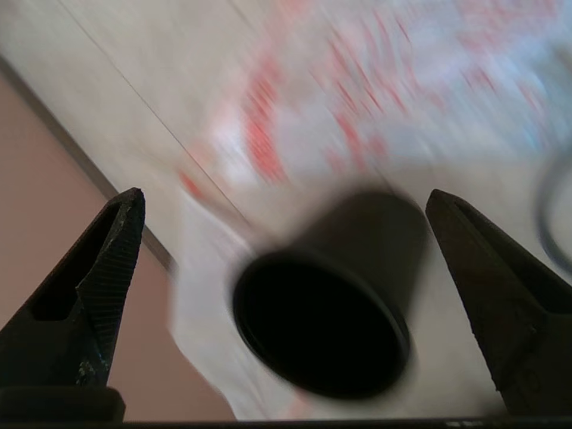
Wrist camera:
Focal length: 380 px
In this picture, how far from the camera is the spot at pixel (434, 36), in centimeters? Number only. 51.6
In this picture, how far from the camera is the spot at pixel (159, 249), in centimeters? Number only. 99.5
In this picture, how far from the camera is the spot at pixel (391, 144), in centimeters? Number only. 60.7
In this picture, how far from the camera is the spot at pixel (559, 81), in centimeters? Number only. 47.7
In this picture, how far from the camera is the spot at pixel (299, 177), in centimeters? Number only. 71.2
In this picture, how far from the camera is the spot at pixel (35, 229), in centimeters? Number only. 82.0
